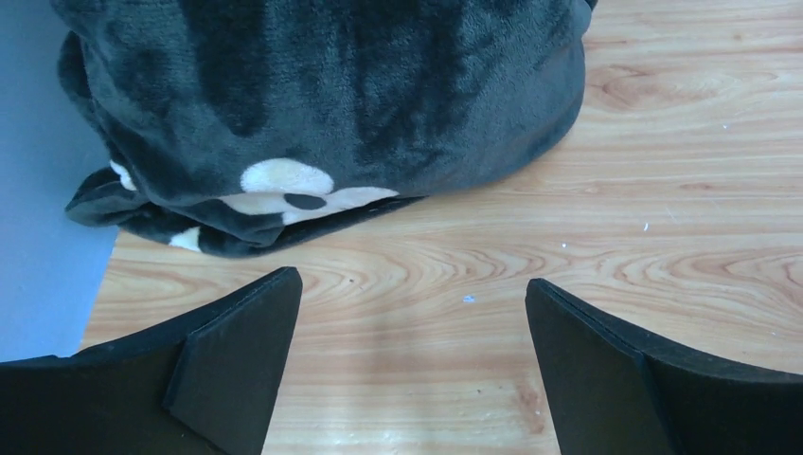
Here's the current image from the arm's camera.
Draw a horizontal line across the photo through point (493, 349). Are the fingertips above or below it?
above
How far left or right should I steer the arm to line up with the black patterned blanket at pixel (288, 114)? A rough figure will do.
6 cm left
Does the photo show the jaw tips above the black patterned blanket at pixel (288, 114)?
no
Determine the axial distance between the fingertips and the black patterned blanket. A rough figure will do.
8 cm
